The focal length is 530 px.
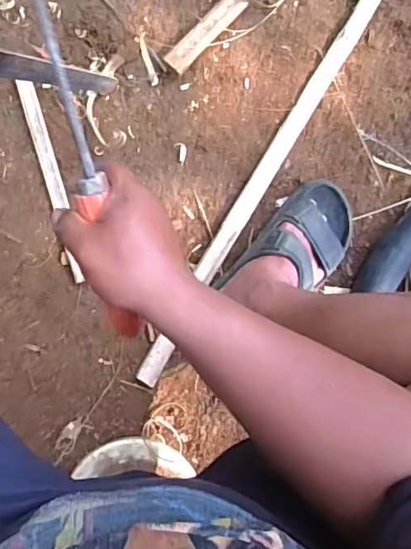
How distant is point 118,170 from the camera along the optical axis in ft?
1.303

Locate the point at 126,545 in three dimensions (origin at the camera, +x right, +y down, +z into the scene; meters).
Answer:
(-0.039, 0.128, 0.264)

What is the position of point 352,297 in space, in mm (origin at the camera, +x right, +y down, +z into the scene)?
(152, 22, 574)

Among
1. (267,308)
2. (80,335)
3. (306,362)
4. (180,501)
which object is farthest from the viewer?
(80,335)

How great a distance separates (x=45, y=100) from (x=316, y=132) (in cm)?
42.3

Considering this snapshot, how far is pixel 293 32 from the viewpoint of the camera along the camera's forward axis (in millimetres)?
828

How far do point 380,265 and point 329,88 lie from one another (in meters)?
0.288

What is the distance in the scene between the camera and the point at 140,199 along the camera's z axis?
15.24 inches

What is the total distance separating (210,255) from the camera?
78.5 centimetres

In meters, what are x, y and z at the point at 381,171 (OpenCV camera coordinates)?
(0.276, -0.164, 0.848)

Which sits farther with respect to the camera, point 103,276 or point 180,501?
point 103,276

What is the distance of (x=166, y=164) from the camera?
78.6 centimetres

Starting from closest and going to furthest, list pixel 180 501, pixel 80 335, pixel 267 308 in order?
pixel 180 501
pixel 267 308
pixel 80 335

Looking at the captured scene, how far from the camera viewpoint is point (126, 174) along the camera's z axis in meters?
0.395

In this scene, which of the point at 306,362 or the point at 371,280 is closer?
the point at 306,362

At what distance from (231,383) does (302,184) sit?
20.04 inches

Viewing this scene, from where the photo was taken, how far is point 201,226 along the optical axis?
799 millimetres

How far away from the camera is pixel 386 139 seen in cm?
85.0

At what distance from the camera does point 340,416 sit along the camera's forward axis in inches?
13.78

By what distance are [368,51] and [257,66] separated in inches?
7.33

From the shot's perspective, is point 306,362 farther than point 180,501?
Yes

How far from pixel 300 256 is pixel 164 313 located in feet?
1.298

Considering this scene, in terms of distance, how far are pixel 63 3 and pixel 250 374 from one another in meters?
0.671
